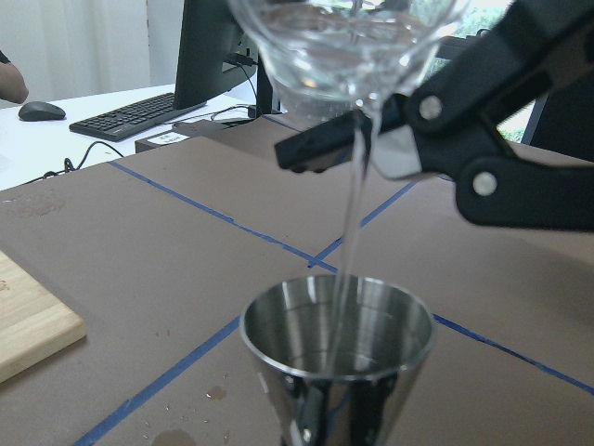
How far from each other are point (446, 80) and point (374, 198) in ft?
1.994

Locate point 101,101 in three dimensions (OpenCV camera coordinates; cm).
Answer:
(-59.8, -37.8, 131.6)

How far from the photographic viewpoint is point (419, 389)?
365 millimetres

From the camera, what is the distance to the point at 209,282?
45.9 centimetres

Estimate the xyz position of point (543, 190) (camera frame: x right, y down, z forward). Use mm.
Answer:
(46, -7, 81)

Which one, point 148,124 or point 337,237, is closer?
point 337,237

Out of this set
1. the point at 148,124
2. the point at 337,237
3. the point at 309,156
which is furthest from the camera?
the point at 148,124

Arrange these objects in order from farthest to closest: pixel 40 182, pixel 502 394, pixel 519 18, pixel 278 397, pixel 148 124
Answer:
pixel 148 124 > pixel 40 182 > pixel 502 394 > pixel 278 397 > pixel 519 18

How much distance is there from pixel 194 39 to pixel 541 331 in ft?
2.472

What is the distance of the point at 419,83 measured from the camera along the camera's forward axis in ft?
0.321

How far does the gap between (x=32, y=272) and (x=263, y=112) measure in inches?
29.98

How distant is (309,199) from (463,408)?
0.380m

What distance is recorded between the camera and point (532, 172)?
0.082 meters

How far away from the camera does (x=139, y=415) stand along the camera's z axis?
0.315 meters

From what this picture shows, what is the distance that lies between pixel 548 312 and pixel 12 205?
2.150 feet

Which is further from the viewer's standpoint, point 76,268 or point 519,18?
point 76,268

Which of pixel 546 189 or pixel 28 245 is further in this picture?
pixel 28 245

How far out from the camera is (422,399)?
35.7 cm

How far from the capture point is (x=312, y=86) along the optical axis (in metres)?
0.113

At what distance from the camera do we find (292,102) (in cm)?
12.1

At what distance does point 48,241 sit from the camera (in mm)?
491

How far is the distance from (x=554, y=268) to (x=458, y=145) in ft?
1.849

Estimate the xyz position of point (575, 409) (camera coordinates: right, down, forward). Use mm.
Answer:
(237, 157, 365)
